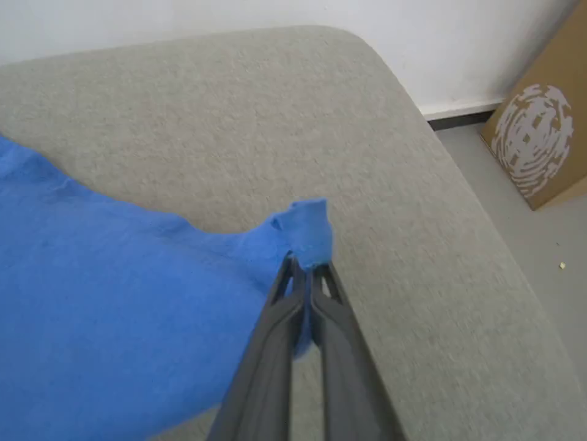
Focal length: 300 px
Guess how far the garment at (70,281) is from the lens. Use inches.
Approximately 6.8 in.
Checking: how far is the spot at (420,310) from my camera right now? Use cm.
Approximately 19.5 cm.
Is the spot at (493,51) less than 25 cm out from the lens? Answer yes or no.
No.
